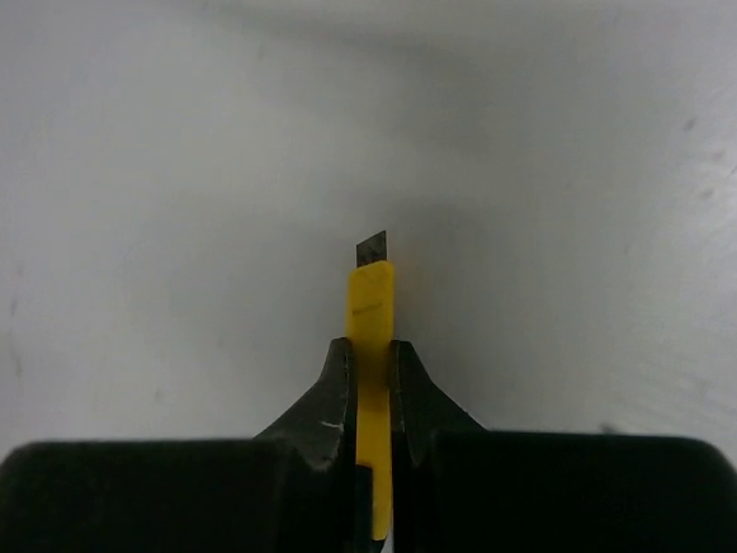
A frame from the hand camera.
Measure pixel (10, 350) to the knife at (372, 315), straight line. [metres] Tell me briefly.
Pixel (10, 350) and the knife at (372, 315) are 0.209 metres apart.
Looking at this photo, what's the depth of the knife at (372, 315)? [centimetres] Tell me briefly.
The z-distance from the camera to the knife at (372, 315) is 14.4 centimetres.
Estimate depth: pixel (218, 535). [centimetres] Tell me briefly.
The z-distance from the camera to pixel (218, 535) is 3.1 centimetres.
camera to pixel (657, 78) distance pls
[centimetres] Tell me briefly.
Pixel (657, 78) lies at roughly 11.5 centimetres from the camera.
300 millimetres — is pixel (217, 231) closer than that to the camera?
yep
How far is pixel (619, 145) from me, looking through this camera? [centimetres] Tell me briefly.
The depth of pixel (619, 145) is 12.1 centimetres.
